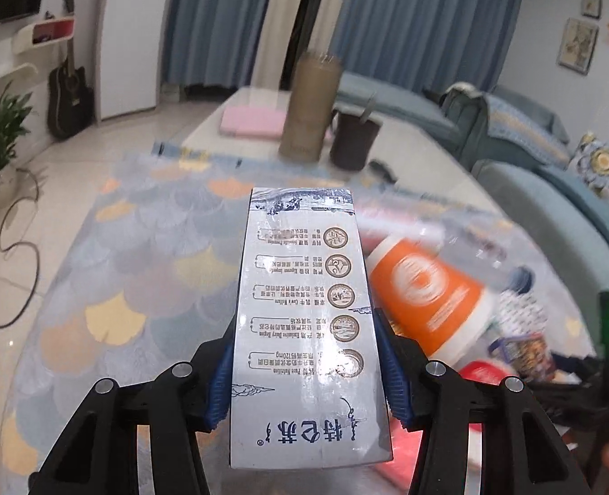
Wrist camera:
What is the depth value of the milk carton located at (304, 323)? 0.10 m.
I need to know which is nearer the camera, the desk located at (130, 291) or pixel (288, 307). Pixel (288, 307).
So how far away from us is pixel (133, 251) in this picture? 0.23 m.
